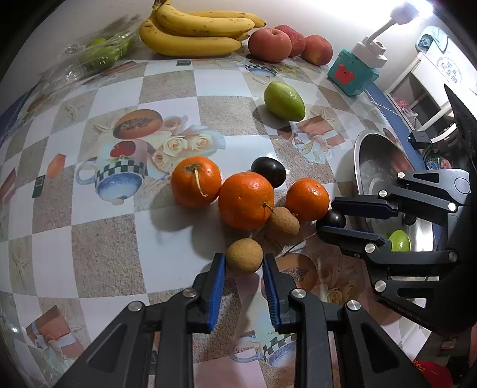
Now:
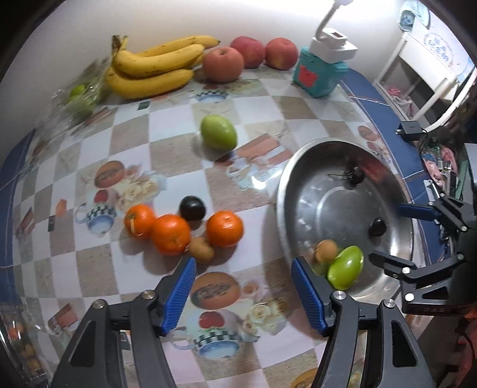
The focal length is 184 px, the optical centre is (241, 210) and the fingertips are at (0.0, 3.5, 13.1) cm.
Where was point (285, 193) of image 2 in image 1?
[359, 172]
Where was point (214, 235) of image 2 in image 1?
[304, 205]
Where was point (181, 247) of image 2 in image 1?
[267, 216]
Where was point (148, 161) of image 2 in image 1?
[196, 115]
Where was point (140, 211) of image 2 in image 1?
[204, 164]
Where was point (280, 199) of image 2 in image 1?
[358, 177]
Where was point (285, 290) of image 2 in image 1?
[354, 272]
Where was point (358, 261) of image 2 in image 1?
[408, 243]
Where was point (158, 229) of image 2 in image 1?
[240, 188]
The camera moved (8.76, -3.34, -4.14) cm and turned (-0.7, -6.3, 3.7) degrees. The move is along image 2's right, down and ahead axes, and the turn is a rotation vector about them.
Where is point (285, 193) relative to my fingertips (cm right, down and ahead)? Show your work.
Match in image 1: (359, 172)
Lens distortion: too large to triangulate
Estimated depth ~ 18.0 cm
Right of the camera = (x - centre x) * depth / focal length = (285 - 241) * 18.0 / 184 = 4.3 cm
Down from the camera = (y - centre y) * depth / focal length = (193 - 210) * 18.0 / 184 = -1.7 cm
From the fingertips = (right, down, depth) - fingertips = (4.3, -1.7, 18.0) - (0.0, 3.5, 13.1) = (4.3, -5.2, 4.9) cm
Would the fingertips close on that exact spot? no
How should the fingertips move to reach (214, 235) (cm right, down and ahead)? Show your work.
Match in image 1: (304, 205)
Lens distortion: small
Corrected for the turn = (304, 205) rotated by (0.7, 6.3, -3.7) degrees = (327, 198)
Parallax in x = 327 - 214 = 113 px
Pixels from centre = 327 - 241 = 86 px
Depth = (focal length * move right - pixels from centre * move ahead) / parallax = (184 * 8.76 - 86 * (-4.14)) / 113 = (1611.84 - (-356.04)) / 113 = 1967.88 / 113 = 17.4 cm
Right of the camera = (x - centre x) * depth / focal length = (214 - 241) * 17.4 / 184 = -2.6 cm
Down from the camera = (y - centre y) * depth / focal length = (235 - 210) * 17.4 / 184 = 2.4 cm
From the fingertips = (right, down, depth) - fingertips = (-2.6, 2.4, 17.4) - (0.0, 3.5, 13.1) = (-2.6, -1.1, 4.3) cm
Would the fingertips close on that exact spot? no
